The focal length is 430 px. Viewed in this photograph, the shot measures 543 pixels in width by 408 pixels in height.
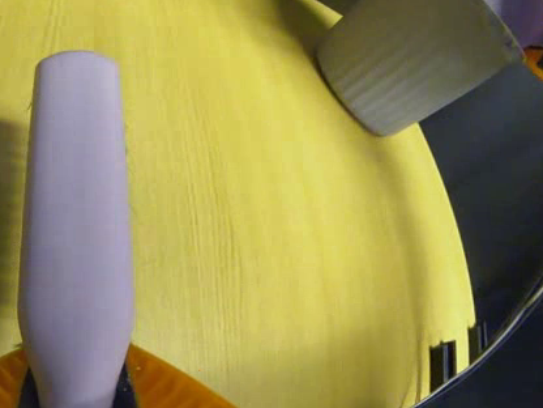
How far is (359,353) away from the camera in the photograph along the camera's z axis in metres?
0.369

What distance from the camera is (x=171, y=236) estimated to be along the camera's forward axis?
0.863 ft

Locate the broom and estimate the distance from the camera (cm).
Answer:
[75,230], 10.1 cm

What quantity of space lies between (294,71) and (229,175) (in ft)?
0.772

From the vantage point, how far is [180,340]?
239 millimetres

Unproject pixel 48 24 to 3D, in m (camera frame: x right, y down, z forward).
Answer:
(-0.158, -0.157, 0.256)

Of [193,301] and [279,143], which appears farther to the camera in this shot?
[279,143]

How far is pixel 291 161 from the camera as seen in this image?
0.395 meters

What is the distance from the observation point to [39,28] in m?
0.248

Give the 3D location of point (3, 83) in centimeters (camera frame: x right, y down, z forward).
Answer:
(-16.3, -8.7, 21.0)

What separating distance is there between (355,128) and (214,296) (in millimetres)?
352

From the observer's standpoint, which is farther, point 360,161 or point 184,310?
point 360,161

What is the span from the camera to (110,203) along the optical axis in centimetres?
11.1

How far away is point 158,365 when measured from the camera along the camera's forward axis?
0.384 feet

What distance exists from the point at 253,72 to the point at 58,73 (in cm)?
32.2

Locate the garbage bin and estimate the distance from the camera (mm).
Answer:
(414, 39), 448 mm

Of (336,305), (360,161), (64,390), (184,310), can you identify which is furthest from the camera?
(360,161)

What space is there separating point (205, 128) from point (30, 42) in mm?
156

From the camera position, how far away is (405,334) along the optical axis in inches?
17.55
